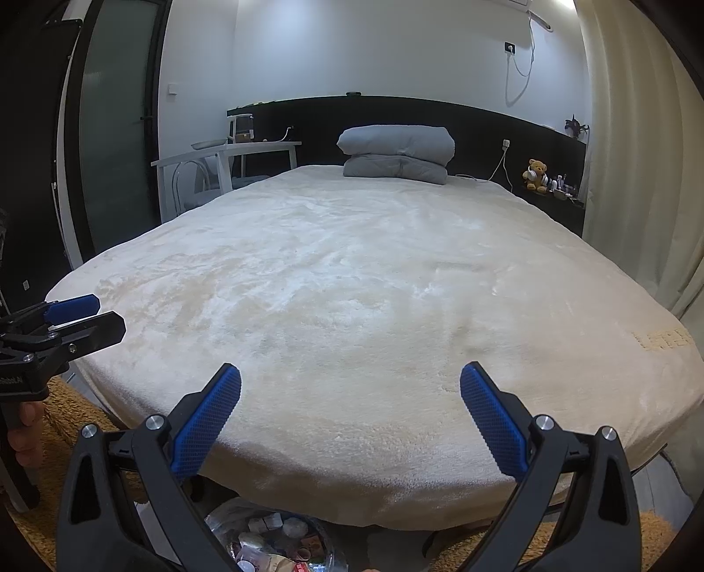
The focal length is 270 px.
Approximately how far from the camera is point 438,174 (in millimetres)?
1412

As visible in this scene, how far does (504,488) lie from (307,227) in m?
0.557

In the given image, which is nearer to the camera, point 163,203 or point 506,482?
point 506,482

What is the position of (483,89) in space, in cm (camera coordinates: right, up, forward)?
(102.6, 153.5, 142.9)

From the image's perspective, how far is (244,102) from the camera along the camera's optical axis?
1.804 metres

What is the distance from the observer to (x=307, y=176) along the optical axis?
4.679 feet

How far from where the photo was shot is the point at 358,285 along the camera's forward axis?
14.14 inches

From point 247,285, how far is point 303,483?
262mm

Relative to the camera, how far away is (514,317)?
296 millimetres

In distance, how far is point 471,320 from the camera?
296 millimetres

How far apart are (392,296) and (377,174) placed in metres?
1.328

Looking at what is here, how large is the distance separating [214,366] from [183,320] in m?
0.090

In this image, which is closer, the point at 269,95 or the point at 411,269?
the point at 411,269

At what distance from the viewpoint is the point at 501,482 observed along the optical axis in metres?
0.167

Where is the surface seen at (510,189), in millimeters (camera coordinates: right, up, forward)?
(1252, 794, 1711)

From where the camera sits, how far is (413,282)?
37.1cm

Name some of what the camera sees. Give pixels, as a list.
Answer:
- orange rug (66, 422)

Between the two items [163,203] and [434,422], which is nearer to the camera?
[434,422]
